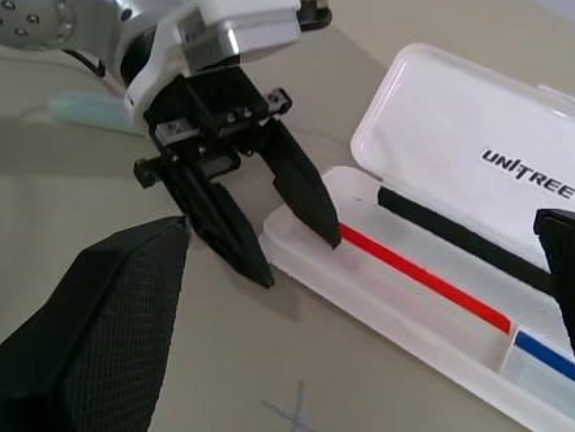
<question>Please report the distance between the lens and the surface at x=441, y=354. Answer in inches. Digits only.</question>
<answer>8.8</answer>
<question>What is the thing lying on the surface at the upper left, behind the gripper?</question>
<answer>It's a pale blue-green, stick-shaped object that looks like a marker.</answer>
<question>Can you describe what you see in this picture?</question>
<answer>A robot gripper with black fingers is at the edge of an open white case on a plain, light-coloured surface, with a pale blue-green object lying behind it.</answer>
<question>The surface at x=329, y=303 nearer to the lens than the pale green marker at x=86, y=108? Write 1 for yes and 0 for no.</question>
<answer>1</answer>
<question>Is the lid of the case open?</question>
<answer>Yes, it's open.</answer>
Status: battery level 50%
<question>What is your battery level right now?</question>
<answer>My battery level is 50%.</answer>
